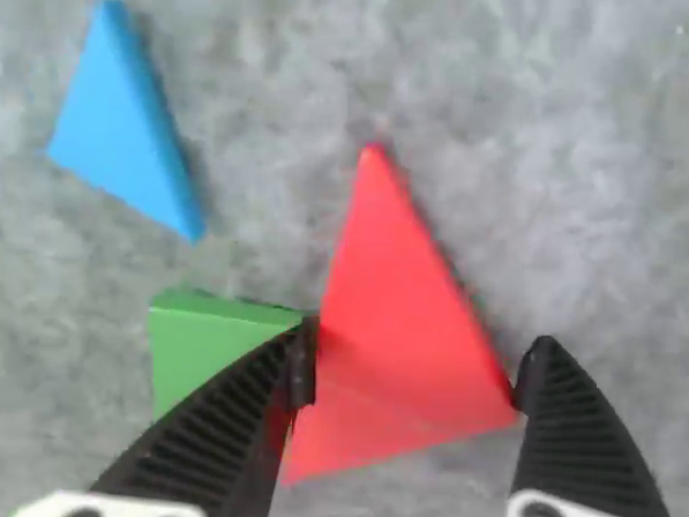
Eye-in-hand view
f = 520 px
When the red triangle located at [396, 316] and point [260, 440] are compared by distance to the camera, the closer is point [260, 440].
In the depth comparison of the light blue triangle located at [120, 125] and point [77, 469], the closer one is the light blue triangle located at [120, 125].
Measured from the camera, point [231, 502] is 8 centimeters away.
